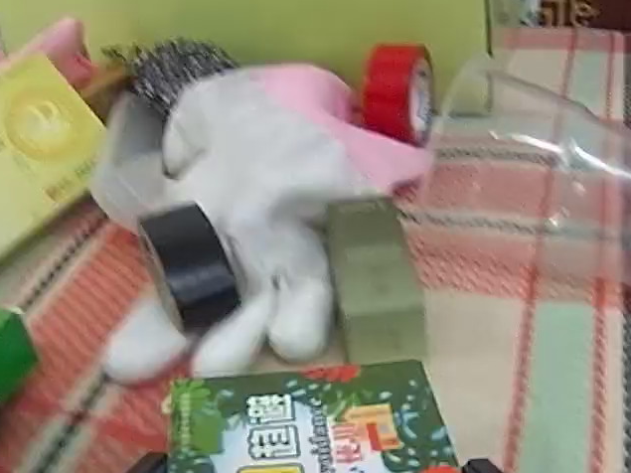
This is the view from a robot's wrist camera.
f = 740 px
(1) Suppose someone pokes the black tape roll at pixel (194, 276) so it slides right in the picture; does it go away from the centre or toward the centre of the frame?
Solution: toward the centre
(2) If you stood in front of the camera, facing it, which way, left or right, would you turn your head to look straight at the black tape roll?
Solution: right
